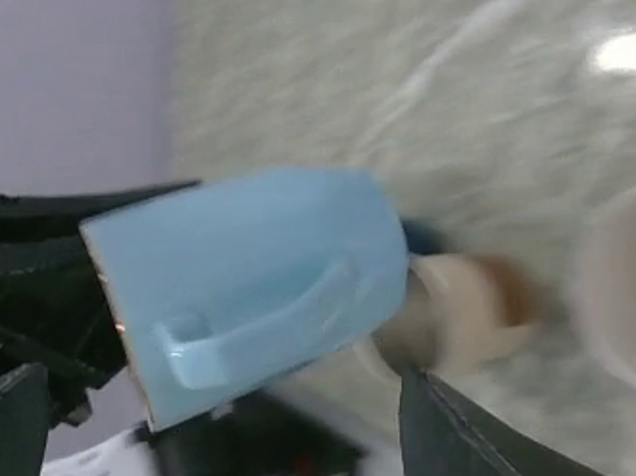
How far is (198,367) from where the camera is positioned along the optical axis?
0.237m

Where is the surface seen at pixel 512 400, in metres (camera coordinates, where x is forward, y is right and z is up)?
(0.489, 0.123, -0.104)

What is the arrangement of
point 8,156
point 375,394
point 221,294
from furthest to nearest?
point 8,156 > point 375,394 > point 221,294

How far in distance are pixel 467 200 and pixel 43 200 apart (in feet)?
0.987

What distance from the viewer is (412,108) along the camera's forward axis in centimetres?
54.9

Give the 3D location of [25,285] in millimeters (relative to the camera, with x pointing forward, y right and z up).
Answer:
(262, -105, -17)

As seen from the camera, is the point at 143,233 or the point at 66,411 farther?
the point at 66,411

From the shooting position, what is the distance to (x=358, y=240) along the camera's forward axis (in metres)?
0.269

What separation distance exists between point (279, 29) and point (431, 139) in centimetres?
21.2

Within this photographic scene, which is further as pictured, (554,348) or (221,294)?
(554,348)

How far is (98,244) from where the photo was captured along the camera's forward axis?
0.807ft

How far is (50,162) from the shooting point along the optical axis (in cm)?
79.8

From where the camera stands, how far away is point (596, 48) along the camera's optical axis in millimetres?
434

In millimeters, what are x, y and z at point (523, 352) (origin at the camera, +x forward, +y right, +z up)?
(481, 127, -72)

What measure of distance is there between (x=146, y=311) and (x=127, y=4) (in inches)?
26.20

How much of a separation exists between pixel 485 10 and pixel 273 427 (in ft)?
1.226

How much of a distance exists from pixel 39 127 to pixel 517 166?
52.4 cm

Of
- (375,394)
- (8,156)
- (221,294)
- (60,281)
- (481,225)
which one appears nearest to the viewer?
(221,294)

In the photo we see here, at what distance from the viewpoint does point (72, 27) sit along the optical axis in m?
0.791

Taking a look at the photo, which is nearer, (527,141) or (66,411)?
(66,411)

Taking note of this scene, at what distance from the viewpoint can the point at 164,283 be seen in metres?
0.243

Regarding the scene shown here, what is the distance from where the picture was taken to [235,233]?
0.255 metres

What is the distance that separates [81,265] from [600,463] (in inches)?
12.67
